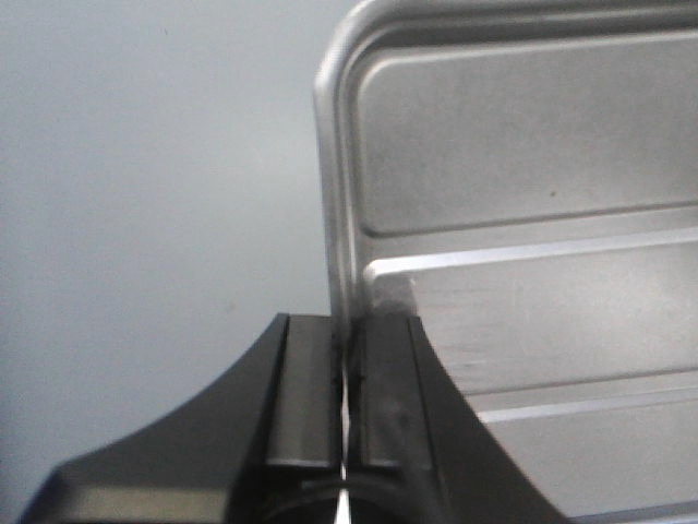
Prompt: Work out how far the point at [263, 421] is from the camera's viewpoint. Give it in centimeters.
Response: 7.6 centimeters

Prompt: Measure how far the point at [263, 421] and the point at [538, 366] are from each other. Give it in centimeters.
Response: 9.0 centimeters

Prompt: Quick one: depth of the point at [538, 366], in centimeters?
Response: 14.0 centimeters

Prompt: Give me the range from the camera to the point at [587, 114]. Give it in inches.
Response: 4.9 inches

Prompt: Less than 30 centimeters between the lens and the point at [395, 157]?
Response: yep

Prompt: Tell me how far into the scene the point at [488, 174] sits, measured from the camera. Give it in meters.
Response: 0.126 meters

